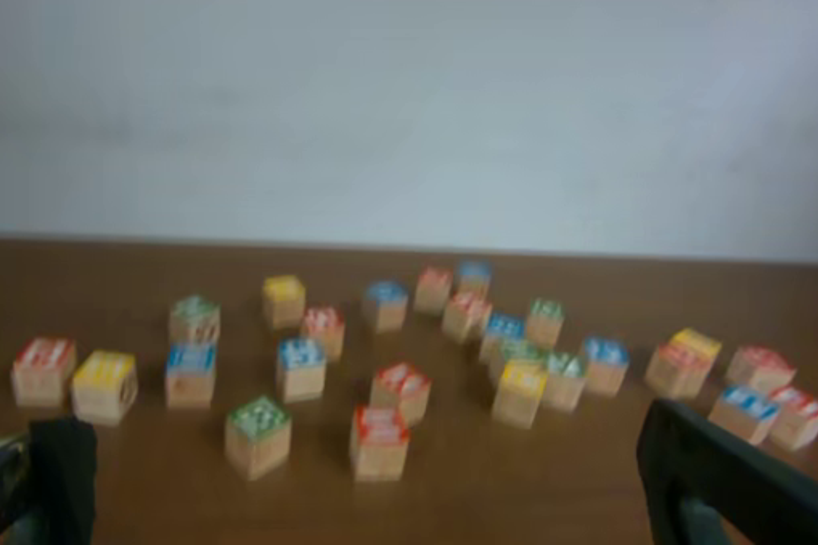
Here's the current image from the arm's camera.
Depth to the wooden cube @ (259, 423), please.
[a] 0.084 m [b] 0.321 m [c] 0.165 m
[b]

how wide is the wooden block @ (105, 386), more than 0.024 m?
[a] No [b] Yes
[b]

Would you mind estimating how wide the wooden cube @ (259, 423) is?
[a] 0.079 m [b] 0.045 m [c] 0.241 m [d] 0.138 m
[b]

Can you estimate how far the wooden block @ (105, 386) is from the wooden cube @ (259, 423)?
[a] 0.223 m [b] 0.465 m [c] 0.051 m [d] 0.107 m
[d]

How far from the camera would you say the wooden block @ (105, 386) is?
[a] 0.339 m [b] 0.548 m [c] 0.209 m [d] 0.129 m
[a]

